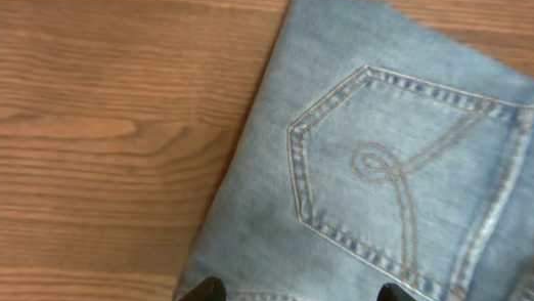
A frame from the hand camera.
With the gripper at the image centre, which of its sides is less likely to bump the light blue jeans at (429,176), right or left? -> left
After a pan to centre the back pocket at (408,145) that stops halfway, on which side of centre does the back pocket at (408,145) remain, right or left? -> right
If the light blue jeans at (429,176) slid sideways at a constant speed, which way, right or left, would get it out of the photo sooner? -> right
